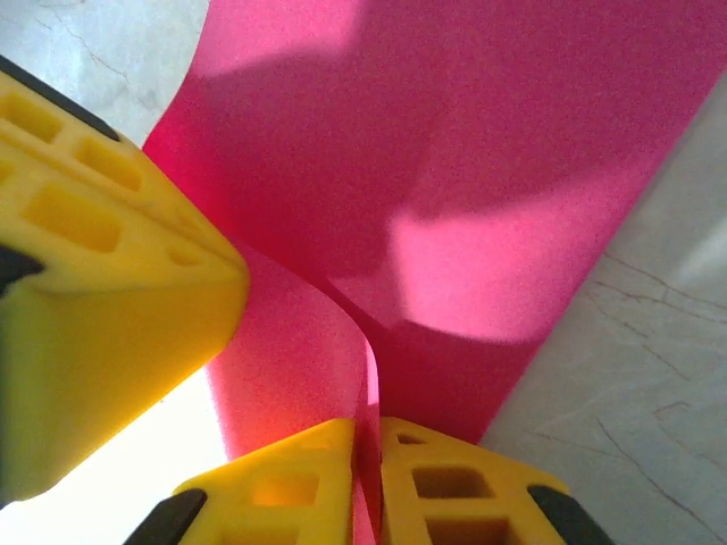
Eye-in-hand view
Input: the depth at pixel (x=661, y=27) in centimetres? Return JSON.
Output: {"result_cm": 6.2}
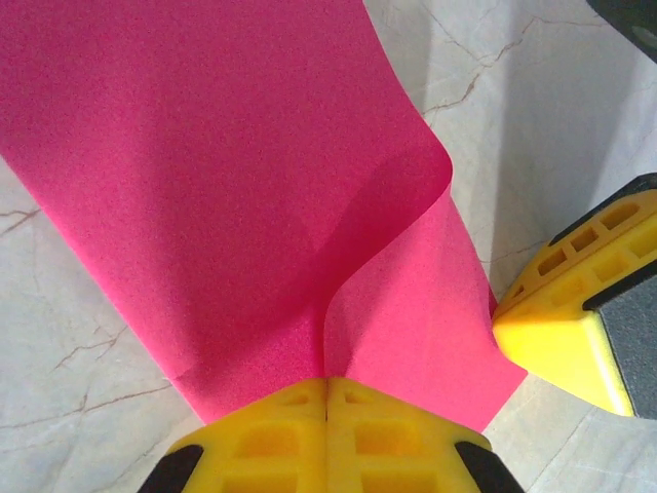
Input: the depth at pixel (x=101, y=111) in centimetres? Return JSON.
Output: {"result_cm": 7.9}
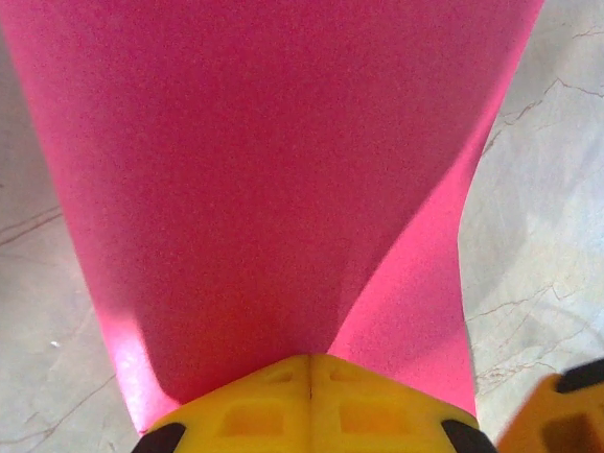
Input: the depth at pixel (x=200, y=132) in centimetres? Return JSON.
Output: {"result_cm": 6.8}
